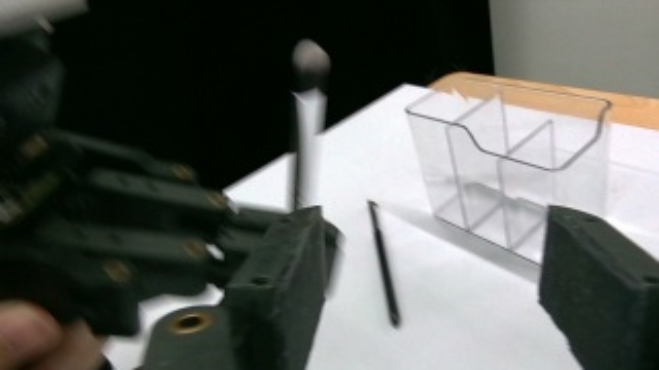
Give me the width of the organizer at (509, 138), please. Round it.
13 cm.
